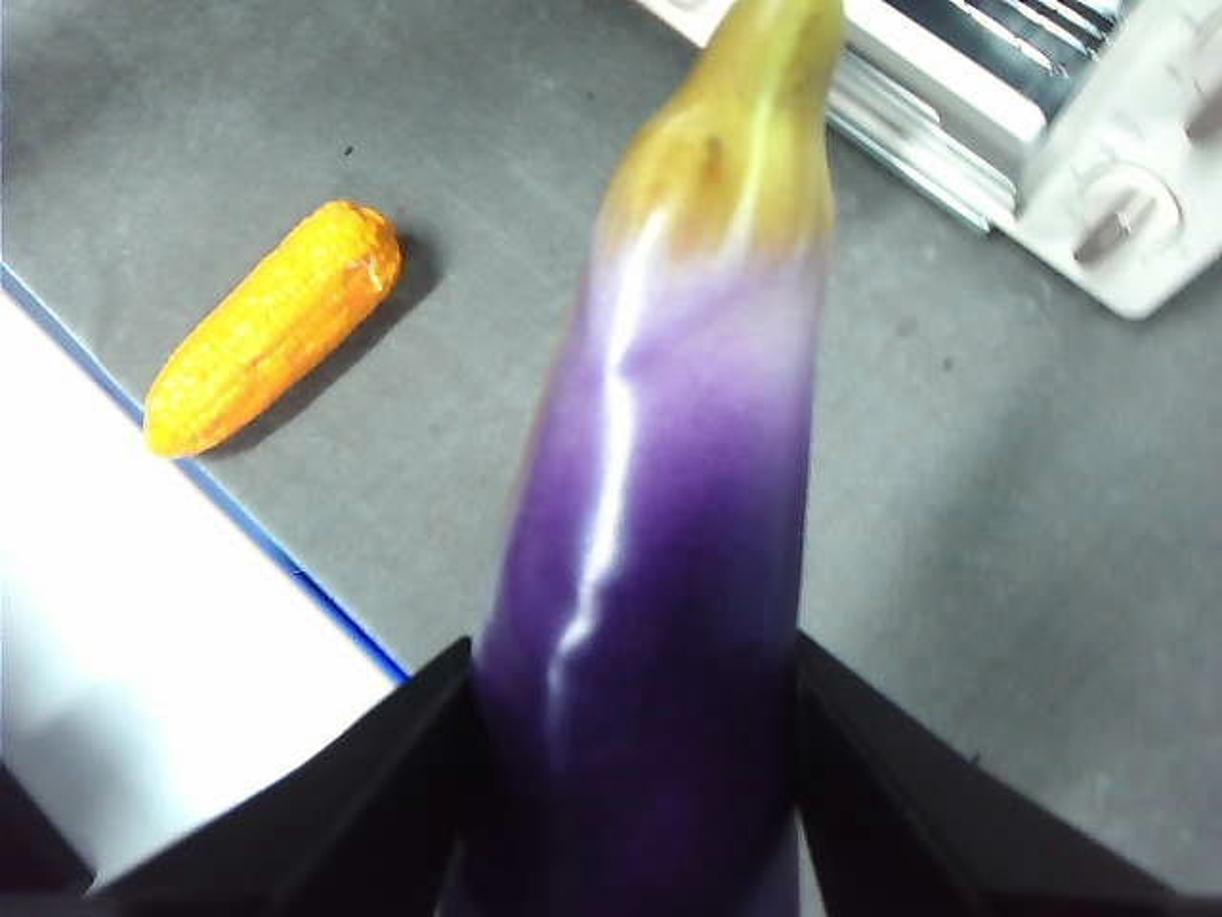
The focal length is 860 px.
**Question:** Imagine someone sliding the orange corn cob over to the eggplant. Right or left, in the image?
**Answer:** right

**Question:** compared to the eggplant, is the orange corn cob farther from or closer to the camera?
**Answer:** farther

